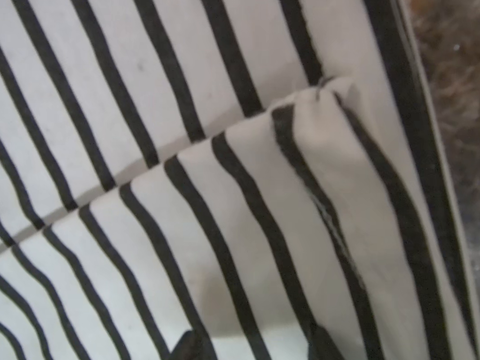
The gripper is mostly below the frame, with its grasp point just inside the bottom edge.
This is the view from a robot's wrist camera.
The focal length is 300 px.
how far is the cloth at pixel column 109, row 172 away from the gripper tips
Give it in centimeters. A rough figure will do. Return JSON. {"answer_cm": 7}
